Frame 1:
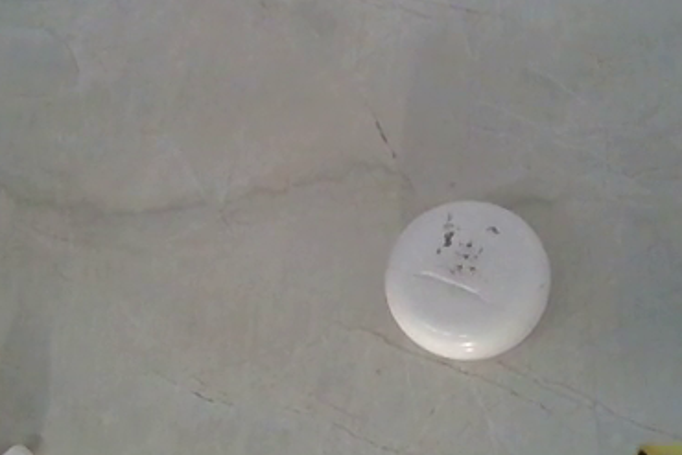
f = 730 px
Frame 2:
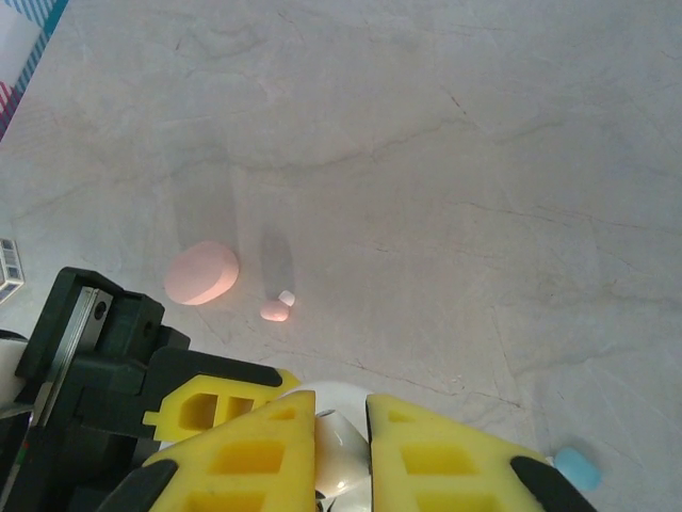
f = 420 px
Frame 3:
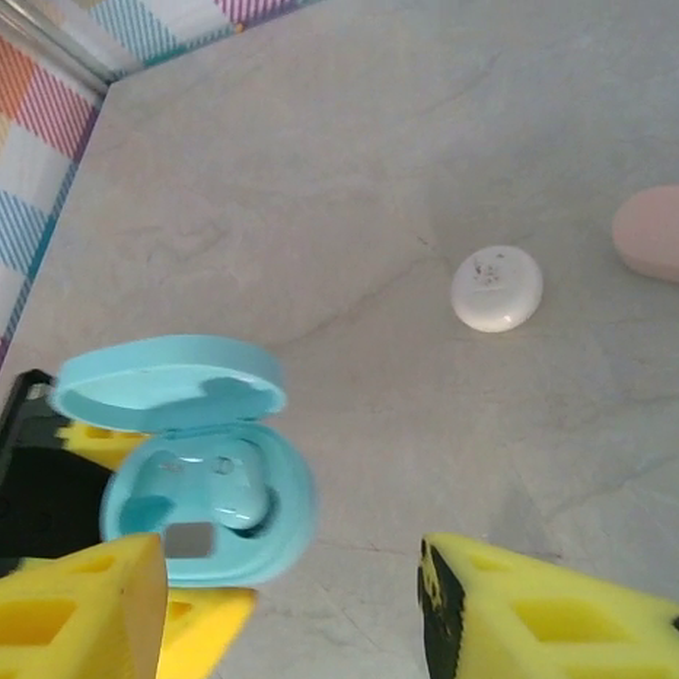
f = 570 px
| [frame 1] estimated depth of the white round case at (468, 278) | 21.3 centimeters |
